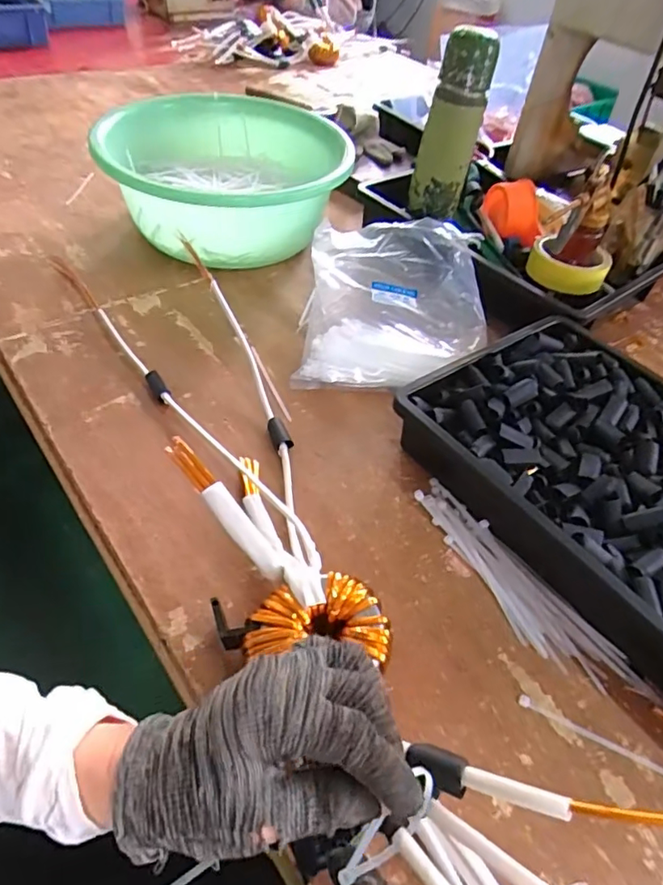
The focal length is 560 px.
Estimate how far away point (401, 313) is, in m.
0.571
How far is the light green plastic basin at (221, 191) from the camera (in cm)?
72.0
